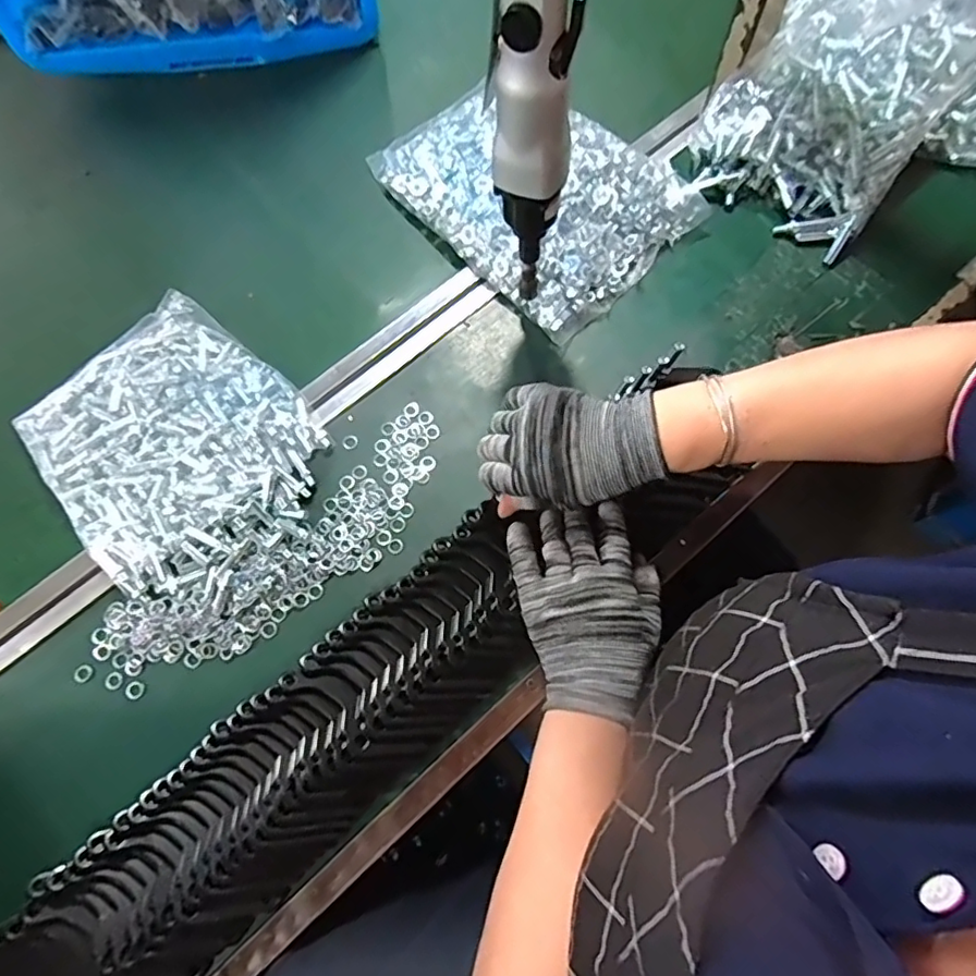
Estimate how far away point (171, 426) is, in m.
0.491
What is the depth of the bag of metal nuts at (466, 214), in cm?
57.4
